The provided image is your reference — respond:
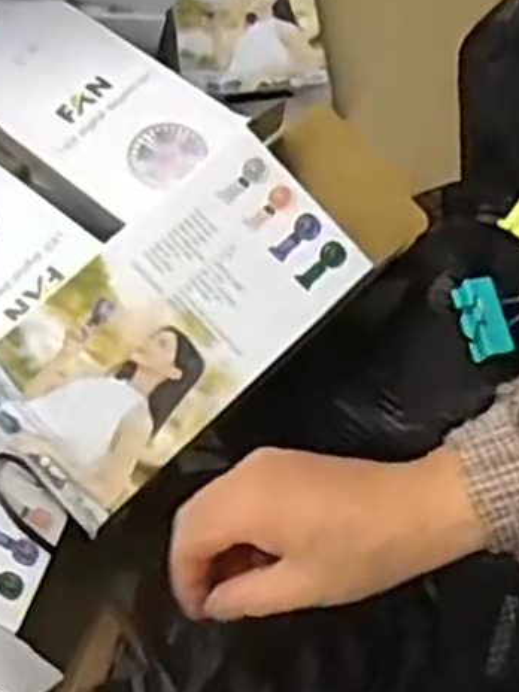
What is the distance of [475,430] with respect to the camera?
446 millimetres

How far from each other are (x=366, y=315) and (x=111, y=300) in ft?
0.63

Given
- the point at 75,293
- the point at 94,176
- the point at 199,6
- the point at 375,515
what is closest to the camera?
the point at 375,515

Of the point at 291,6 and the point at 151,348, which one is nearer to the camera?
the point at 151,348

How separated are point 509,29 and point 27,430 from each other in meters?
0.43

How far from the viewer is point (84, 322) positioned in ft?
1.65

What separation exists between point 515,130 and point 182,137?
229mm

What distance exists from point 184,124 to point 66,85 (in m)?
0.07

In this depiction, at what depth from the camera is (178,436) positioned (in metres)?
0.50

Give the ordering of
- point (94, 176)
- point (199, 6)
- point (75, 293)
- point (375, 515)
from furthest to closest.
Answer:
1. point (199, 6)
2. point (94, 176)
3. point (75, 293)
4. point (375, 515)

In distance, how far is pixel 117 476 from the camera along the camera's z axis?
0.49 metres

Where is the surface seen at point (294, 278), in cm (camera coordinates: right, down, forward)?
(1.7, -3.3, 53.0)

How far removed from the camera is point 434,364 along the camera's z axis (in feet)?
1.94

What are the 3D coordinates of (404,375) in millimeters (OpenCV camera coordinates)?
(79, 16, 591)

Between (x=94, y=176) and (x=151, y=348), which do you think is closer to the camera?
(x=151, y=348)

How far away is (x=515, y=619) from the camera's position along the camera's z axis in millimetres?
523

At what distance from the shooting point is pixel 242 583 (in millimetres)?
463

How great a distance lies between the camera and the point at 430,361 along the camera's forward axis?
1.947 feet

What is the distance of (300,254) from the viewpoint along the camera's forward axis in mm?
533

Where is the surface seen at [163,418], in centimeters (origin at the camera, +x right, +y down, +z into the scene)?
(-4.5, 3.4, 50.4)

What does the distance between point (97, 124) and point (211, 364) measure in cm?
19.1

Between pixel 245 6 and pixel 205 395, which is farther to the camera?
pixel 245 6

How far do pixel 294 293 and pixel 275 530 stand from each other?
0.439 ft
